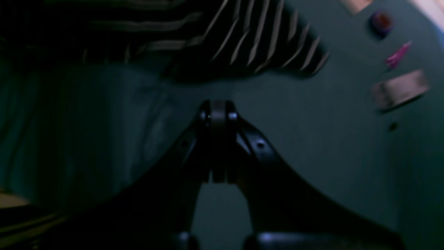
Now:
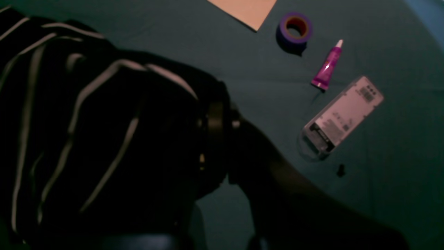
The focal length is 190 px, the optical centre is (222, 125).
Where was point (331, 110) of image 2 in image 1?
[395, 81]
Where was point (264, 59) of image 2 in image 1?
[354, 33]
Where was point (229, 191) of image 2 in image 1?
[315, 101]
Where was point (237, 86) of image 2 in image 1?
[334, 41]
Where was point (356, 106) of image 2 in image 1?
[411, 86]
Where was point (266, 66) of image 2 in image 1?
[355, 38]
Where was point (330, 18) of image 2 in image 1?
[402, 29]
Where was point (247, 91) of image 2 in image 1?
[340, 47]
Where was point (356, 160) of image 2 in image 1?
[404, 124]
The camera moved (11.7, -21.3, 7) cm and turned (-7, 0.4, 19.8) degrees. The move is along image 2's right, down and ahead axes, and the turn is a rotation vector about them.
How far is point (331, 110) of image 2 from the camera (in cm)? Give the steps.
Same point in image 1: (395, 81)
Lens distortion: small
Corrected for the turn = (395, 81) rotated by (7, -0.4, -19.8) degrees = (372, -3)
Shift in y = -3 - 110 = -113 px
Pixels from centre = -3 - 125 = -128 px
Depth = (focal length × move down - pixels from centre × move ahead) / shift = (190 × (-21.3) - (-128) × 7) / (-113) = (-4047 - (-896)) / (-113) = -3151 / (-113) = 27.9 cm
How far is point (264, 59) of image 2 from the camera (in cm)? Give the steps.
Same point in image 1: (354, 33)
Lens distortion: small
Corrected for the turn = (354, 33) rotated by (7, -0.4, -19.8) degrees = (317, -41)
Shift in y = -41 - 59 = -100 px
Pixels from centre = -41 - 125 = -166 px
Depth = (focal length × move down - pixels from centre × move ahead) / shift = (190 × (-21.3) - (-166) × 7) / (-100) = (-4047 - (-1162)) / (-100) = -2885 / (-100) = 28.9 cm
